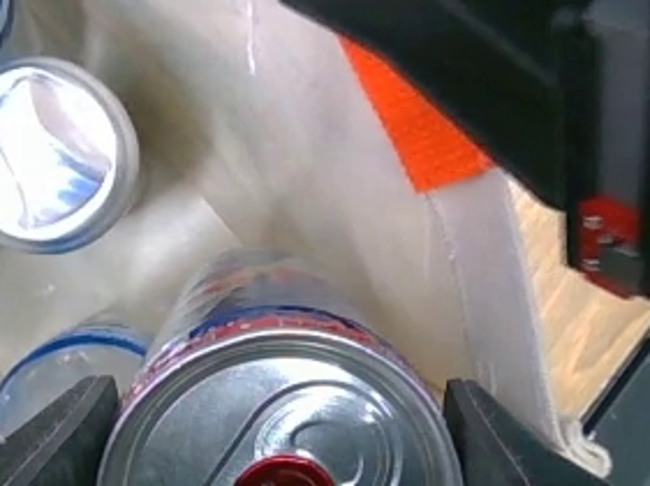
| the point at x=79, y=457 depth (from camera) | 11.5 cm. |
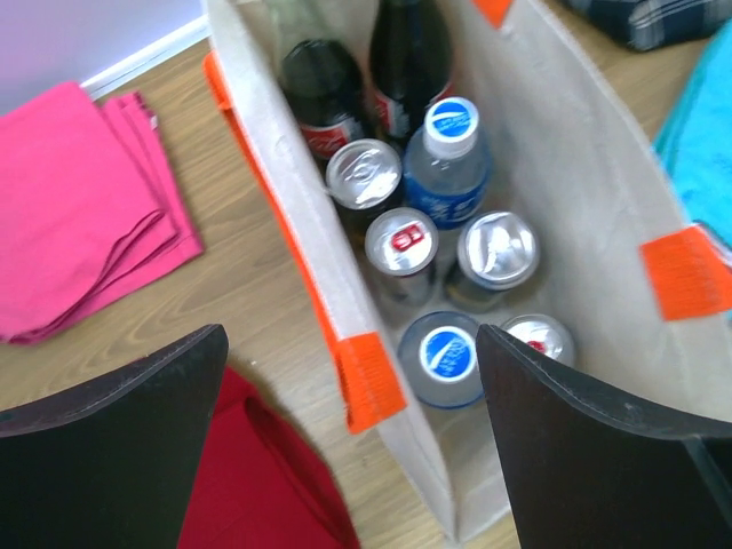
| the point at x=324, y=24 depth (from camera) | 29.1 cm. |
